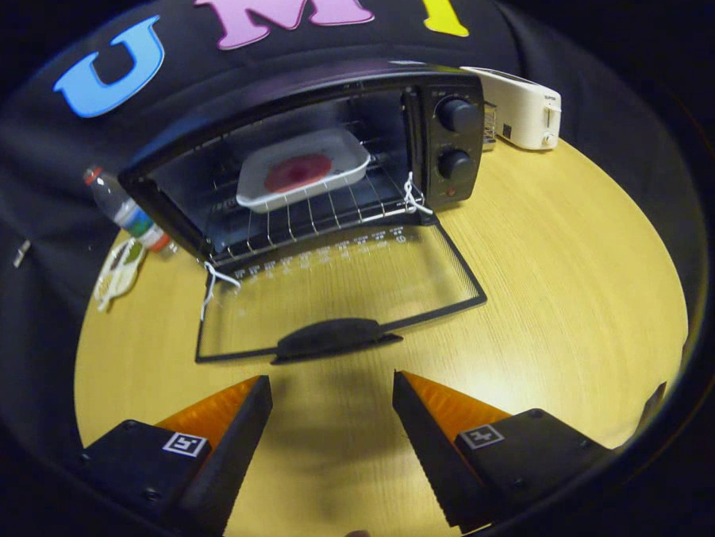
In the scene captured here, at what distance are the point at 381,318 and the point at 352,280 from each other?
0.055 m

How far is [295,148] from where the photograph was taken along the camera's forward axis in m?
0.277

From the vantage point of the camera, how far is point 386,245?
0.285m

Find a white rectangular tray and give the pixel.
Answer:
(304, 169)

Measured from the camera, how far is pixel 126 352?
10.35 inches

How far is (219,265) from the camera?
0.836 feet

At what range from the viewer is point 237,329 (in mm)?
254

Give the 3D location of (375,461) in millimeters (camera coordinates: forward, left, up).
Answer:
(157, -21, -182)

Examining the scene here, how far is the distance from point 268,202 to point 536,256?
289mm

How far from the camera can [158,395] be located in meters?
0.216

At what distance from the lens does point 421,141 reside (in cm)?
20.4

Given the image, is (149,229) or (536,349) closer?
(536,349)

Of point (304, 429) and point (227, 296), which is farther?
point (227, 296)

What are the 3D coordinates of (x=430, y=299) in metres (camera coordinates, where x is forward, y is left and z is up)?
(0.238, -0.069, -0.033)

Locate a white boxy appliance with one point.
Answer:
(522, 110)

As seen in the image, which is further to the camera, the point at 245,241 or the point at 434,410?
the point at 245,241

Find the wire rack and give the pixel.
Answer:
[308, 217]

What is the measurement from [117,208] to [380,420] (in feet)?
1.378

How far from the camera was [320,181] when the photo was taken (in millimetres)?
226

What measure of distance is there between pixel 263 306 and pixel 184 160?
0.217 m

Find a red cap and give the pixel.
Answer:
(94,175)

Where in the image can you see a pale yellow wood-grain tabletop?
[570,296]
